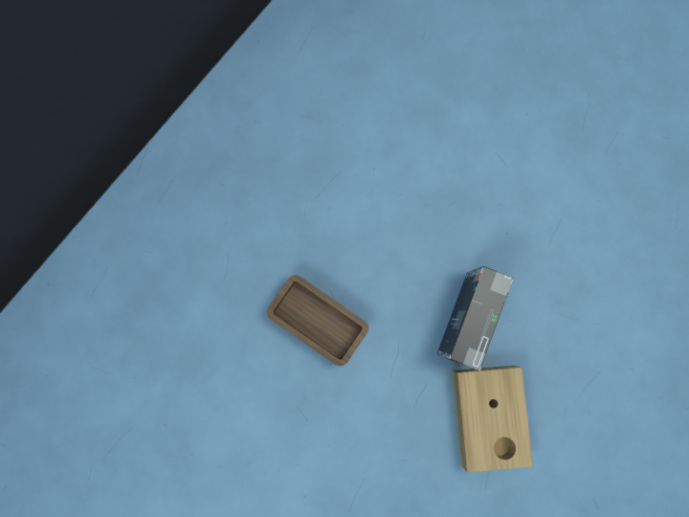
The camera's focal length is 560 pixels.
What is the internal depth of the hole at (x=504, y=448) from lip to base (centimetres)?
2.0 cm
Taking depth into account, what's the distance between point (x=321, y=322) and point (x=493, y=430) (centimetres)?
20.8 cm
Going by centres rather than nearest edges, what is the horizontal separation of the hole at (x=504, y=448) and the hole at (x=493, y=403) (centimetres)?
4.5 cm
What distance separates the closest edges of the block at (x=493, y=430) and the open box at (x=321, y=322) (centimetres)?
10.0 cm
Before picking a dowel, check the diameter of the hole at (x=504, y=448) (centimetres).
2.2 cm
